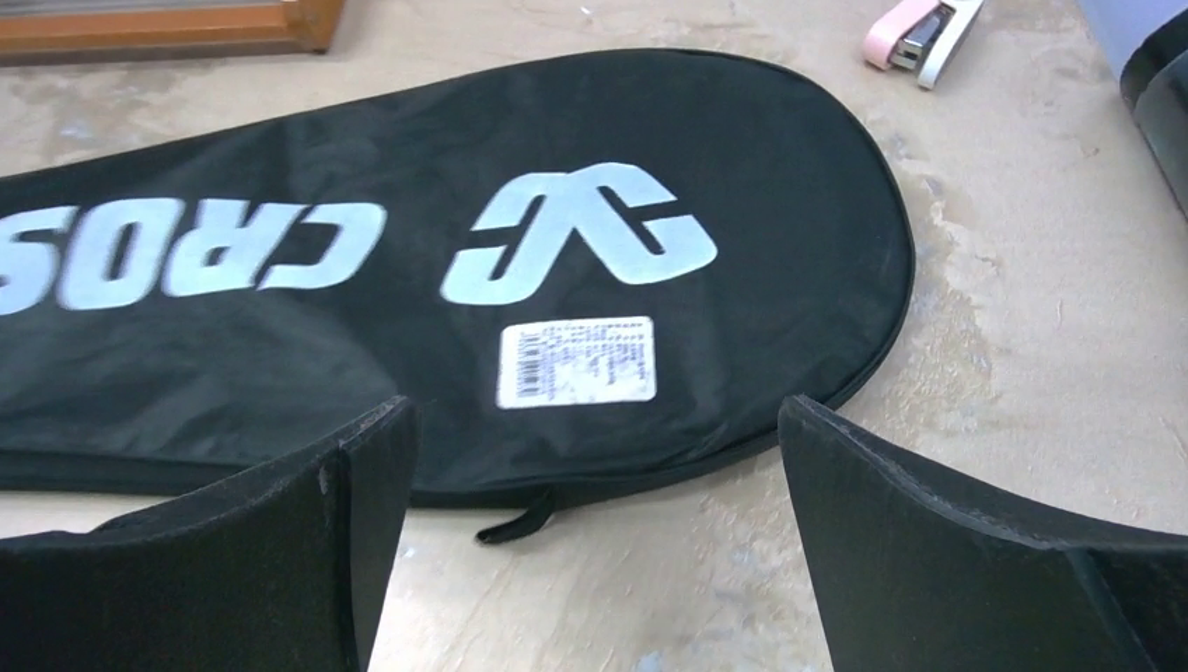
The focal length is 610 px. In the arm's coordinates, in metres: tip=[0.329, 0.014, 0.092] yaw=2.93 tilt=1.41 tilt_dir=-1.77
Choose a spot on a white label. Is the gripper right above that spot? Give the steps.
White label: at (575, 363)
Where the gripper would land: (618, 491)
Error right in the image: about -0.015 m
Error up in the image: about 0.048 m
Image right, in the arm's axes = (cos(yaw), sin(yaw)) = (cos(2.93), sin(2.93)) = (-0.978, 0.210)
Image up, in the arm's axes = (-sin(yaw), cos(yaw)) = (-0.210, -0.978)
Move = error right * image right + error up * image up = -0.015 * (-0.978, 0.210) + 0.048 * (-0.210, -0.978) = (0.005, -0.050) m
Target = tip + move = (0.329, 0.014) + (0.005, -0.050) = (0.334, -0.036) m
Distance to move = sqrt(0.005^2 + (-0.050)^2) = 0.050 m
Lined up (within 0.02 m)? 0.050 >= 0.02, so no
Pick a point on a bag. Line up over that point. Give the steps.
Bag: at (575, 245)
Where the gripper would land: (618, 491)
Error right in the image: about -0.016 m
Error up in the image: about 0.100 m
Image right, in the arm's axes = (cos(yaw), sin(yaw)) = (cos(2.93), sin(2.93)) = (-0.978, 0.210)
Image up, in the arm's axes = (-sin(yaw), cos(yaw)) = (-0.210, -0.978)
Move = error right * image right + error up * image up = -0.016 * (-0.978, 0.210) + 0.100 * (-0.210, -0.978) = (-0.005, -0.101) m
Target = tip + move = (0.329, 0.014) + (-0.005, -0.101) = (0.324, -0.087) m
Distance to move = sqrt((-0.005)^2 + (-0.101)^2) = 0.101 m
Lined up before the move (within 0.02 m)? 0.101 >= 0.02, so no
